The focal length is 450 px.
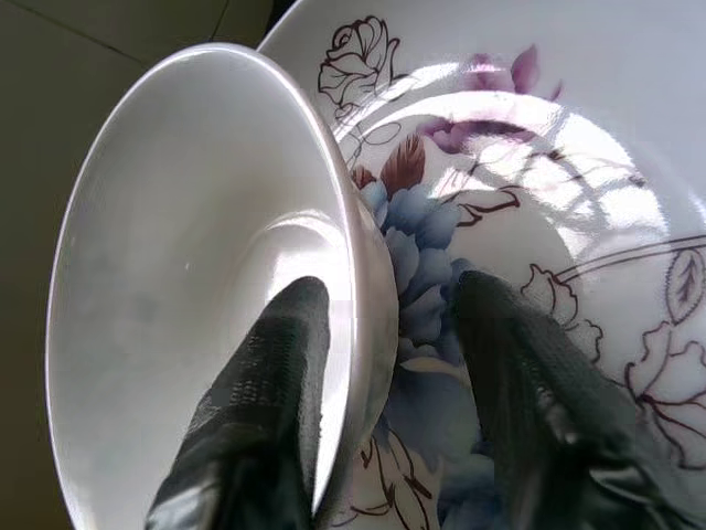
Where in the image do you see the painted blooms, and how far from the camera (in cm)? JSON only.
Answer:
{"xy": [425, 226], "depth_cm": 12.6}

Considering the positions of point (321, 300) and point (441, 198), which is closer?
point (321, 300)

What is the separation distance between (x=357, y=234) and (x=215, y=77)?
63 mm

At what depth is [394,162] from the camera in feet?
0.460

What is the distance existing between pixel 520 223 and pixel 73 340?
0.484 feet

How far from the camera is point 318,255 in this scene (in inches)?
5.50

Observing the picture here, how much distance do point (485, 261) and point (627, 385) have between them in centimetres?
4.1

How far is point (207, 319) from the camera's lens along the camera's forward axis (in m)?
0.167

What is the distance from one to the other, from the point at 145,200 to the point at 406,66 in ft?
0.319

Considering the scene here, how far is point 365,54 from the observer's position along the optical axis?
14.7 centimetres

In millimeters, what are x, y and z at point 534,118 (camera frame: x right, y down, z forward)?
(47, -36, 115)

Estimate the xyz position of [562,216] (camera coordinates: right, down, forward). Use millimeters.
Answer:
(50, -10, 106)

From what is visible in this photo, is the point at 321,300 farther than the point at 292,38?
No

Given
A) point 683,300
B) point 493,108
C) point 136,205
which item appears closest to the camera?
point 683,300

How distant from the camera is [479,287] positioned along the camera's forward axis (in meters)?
0.087

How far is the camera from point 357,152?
0.502 ft

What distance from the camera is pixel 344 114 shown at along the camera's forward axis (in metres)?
0.157

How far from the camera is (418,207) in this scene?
0.129 meters
